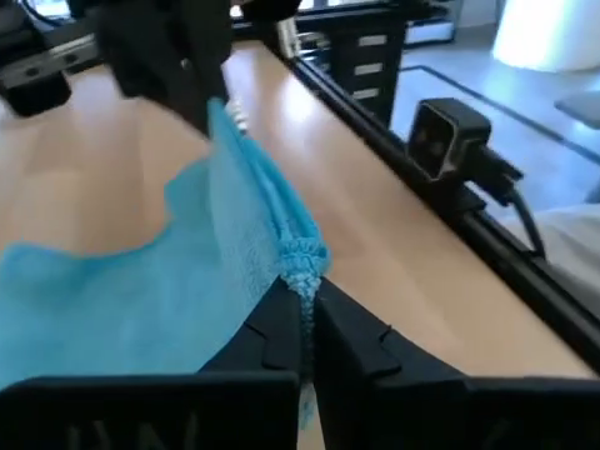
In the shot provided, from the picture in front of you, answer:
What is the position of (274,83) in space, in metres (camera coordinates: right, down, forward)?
(-0.031, -0.167, 0.476)

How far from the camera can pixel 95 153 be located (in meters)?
0.34

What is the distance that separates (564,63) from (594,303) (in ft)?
9.36

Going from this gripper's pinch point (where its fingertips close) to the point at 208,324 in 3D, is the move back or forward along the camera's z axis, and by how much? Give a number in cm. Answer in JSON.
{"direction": "forward", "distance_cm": 7.7}

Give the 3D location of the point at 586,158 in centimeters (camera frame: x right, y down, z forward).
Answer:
(127.2, -29.7, 190.0)

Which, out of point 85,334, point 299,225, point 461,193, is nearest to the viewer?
point 299,225

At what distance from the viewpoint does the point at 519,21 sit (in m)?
2.49

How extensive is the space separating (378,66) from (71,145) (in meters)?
0.51

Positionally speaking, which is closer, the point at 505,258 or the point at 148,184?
the point at 505,258

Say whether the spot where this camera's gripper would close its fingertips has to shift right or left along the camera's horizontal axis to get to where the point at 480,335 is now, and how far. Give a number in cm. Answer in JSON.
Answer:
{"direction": "right", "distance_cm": 8.7}

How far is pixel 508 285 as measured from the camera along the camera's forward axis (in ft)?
0.78

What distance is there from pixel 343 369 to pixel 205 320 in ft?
0.43

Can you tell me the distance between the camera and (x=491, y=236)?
0.26 meters

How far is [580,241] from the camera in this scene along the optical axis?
1.743ft

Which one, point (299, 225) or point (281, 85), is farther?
point (281, 85)

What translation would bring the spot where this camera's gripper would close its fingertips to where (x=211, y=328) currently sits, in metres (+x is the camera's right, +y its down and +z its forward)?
(-0.042, 0.028, 0.075)

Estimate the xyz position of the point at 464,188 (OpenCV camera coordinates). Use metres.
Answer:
(0.111, -0.025, 0.284)

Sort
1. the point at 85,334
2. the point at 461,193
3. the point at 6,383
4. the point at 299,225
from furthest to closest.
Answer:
the point at 461,193
the point at 85,334
the point at 6,383
the point at 299,225

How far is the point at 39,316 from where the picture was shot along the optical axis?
199 mm

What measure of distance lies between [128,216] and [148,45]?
0.12 m

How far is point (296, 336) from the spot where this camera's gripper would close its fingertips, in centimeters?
3.7

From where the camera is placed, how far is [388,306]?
0.22 meters

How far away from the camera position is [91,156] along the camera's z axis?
0.34 metres

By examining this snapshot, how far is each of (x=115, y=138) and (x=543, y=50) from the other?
285.2cm

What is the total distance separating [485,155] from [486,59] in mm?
3051

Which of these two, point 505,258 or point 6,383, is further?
point 505,258

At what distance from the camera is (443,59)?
285.2 centimetres
